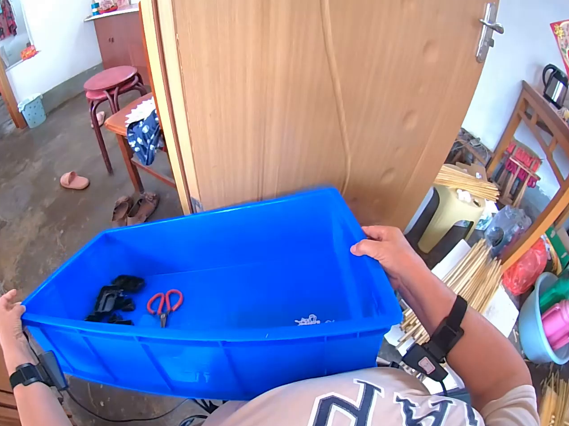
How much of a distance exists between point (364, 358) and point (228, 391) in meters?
0.197

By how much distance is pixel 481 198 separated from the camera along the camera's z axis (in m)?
0.978

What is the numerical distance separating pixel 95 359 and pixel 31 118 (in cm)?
228.8

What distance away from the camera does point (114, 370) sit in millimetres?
338

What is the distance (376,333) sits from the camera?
27.6cm

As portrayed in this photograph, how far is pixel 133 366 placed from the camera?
0.326 meters

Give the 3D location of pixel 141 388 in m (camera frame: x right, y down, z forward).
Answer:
(-0.232, 0.304, 0.353)

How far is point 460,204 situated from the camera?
0.971 m

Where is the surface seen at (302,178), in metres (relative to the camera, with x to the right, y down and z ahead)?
(0.044, -0.084, 0.666)

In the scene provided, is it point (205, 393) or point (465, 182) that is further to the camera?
point (465, 182)

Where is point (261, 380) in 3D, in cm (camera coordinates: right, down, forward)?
(-2.2, 22.2, 31.7)

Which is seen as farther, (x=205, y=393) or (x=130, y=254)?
(x=130, y=254)

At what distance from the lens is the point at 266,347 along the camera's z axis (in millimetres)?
284

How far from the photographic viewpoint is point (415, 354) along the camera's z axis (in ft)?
0.989

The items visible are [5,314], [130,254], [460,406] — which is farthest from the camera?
[130,254]

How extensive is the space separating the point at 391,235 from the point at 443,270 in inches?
23.92

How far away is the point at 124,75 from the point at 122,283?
0.960 meters

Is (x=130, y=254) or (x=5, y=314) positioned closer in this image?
(x=5, y=314)

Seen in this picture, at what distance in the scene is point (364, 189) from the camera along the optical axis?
2.522 ft

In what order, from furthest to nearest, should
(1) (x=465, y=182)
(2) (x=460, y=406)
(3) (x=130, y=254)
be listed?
(1) (x=465, y=182) > (3) (x=130, y=254) > (2) (x=460, y=406)

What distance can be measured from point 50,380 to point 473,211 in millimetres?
1391

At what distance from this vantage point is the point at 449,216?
1009 millimetres

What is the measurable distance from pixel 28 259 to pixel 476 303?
1756mm
